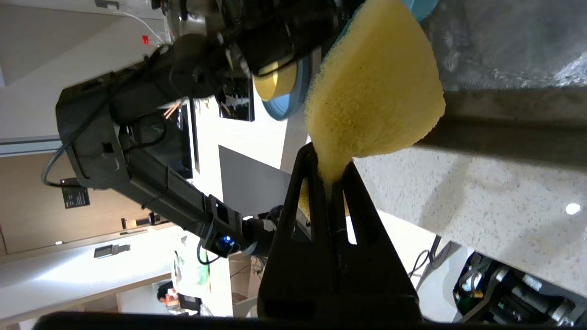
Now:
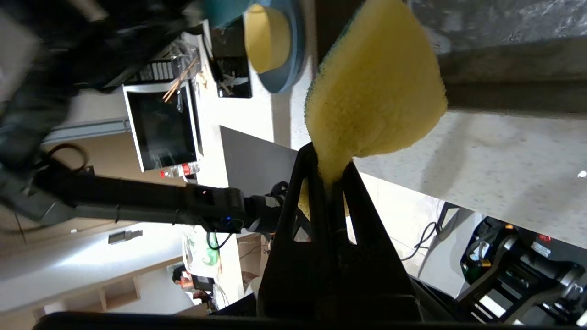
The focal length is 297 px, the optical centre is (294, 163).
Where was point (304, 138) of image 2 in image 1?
hidden
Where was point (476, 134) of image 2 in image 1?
[474, 176]
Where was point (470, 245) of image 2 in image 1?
[463, 275]
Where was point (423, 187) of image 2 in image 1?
[423, 222]
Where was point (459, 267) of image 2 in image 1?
[451, 297]
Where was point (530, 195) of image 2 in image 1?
[525, 237]
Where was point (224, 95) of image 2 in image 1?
[224, 116]
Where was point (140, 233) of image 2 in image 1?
[128, 247]
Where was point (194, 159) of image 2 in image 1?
[190, 176]
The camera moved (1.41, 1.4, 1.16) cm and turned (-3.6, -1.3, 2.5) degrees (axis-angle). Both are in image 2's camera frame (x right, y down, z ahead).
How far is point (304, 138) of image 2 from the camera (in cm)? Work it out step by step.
Same point in image 1: hidden, so can't triangulate
Estimated depth ≈ 56.6 cm
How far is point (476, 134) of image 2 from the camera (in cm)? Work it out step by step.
Same point in image 1: (474, 176)
Lens distortion: small
With the camera's turn undone = (474, 176) rotated by (3.6, 1.3, -2.5) degrees = (483, 149)
Shift in y = 149 - 134 = 15 px
Pixels from centre = 149 - 163 = -14 px
Depth = (focal length · move down - pixels from centre · move ahead) / shift = (297 · 1.4 - (-14) · 1.16) / 15 = (415.8 - (-16.24)) / 15 = 432.04 / 15 = 28.8 cm
